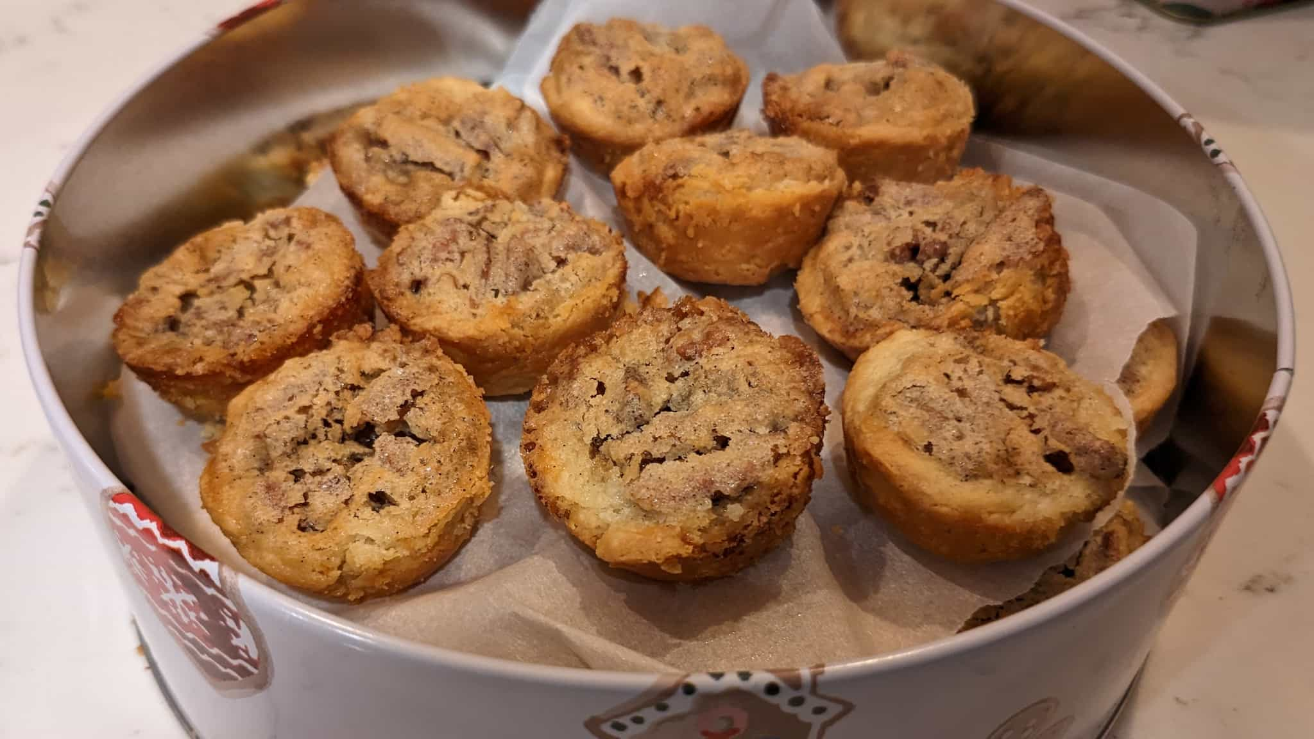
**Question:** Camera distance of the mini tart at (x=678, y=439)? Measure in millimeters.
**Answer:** 206 millimeters

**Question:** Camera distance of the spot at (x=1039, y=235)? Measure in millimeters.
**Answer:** 236 millimeters

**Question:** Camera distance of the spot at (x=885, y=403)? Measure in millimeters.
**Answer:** 213 millimeters

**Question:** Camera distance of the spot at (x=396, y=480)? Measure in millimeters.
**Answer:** 208 millimeters

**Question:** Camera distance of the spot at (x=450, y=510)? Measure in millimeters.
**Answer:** 205 millimeters

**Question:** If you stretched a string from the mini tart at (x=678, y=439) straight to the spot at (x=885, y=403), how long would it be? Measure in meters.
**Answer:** 0.036 meters

